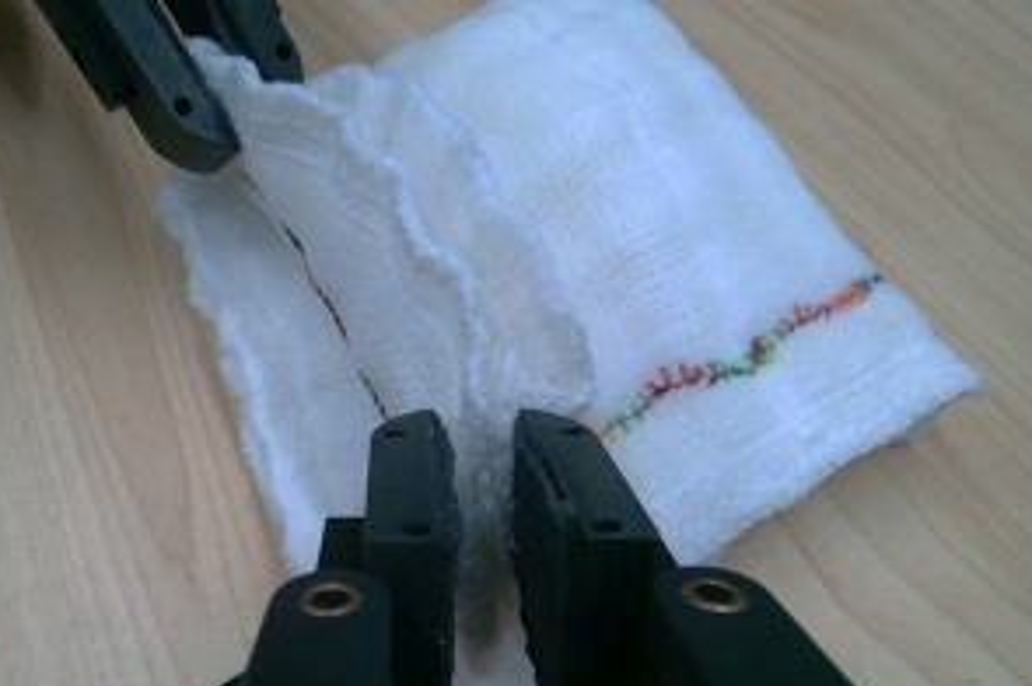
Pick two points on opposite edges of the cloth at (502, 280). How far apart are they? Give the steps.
True size ≈ 12.9 cm
Edges: (254, 471), (740, 98)
Size in pixels = √((740 − 254)² + (471 − 98)²) = 613 px
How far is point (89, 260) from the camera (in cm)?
17.6
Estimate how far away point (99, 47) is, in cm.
13.5
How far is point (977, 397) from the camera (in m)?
0.17
